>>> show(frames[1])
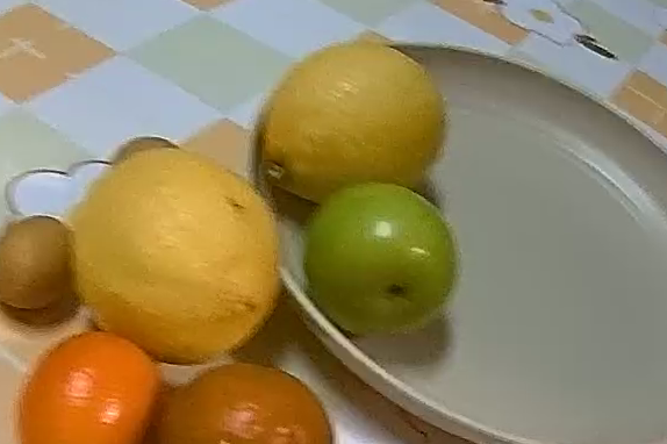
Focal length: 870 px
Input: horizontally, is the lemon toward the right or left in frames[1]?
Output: left
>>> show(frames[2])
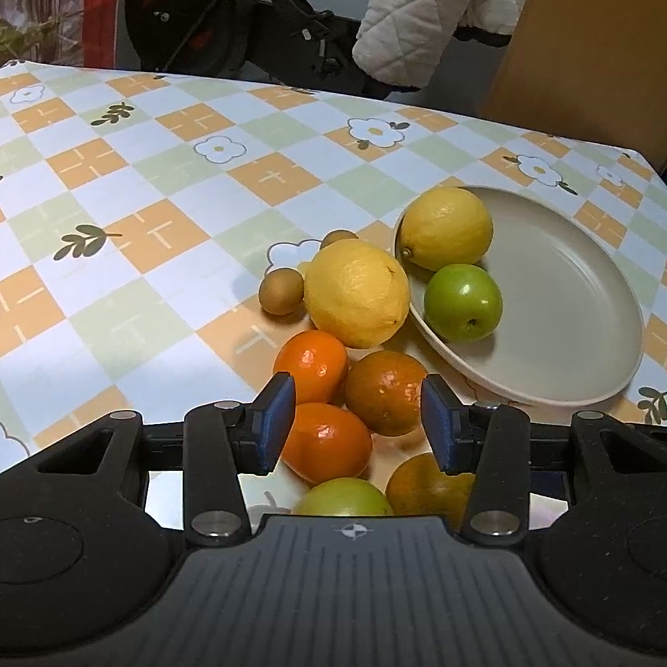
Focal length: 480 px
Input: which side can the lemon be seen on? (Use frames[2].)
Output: right
